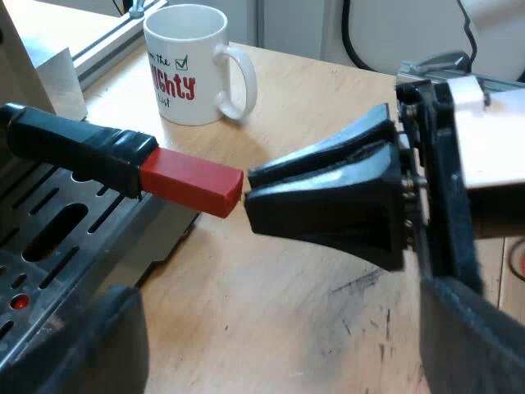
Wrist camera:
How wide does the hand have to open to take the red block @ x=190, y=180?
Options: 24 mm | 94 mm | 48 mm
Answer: 24 mm
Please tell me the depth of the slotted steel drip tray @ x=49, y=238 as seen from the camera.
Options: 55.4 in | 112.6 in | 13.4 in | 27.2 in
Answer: 13.4 in
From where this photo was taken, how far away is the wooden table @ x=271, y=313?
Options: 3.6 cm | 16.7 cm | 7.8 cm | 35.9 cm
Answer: 35.9 cm
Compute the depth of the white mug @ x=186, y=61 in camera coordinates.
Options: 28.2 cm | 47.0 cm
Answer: 47.0 cm
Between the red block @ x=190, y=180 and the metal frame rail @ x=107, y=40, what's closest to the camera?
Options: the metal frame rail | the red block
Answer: the red block
